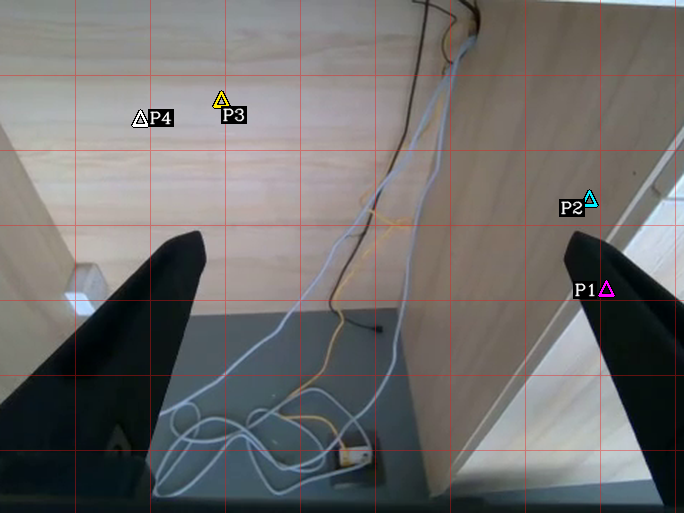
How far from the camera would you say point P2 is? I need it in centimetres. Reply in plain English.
The scene depth at point P2 is 42.9 cm.
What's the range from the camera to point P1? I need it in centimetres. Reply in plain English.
Point P1 lies at roughly 10.5 cm from the camera.
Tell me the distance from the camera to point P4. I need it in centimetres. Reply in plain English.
From the lens, point P4 is about 78.4 cm away.
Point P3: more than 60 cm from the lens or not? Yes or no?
Yes.
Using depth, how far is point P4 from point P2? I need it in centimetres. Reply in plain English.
Measured point to point, point P4 and point P2 are 66.8 cm apart.
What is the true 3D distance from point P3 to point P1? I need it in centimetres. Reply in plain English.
Point P1 lies at a distance from point P3 of about 75.2 cm.
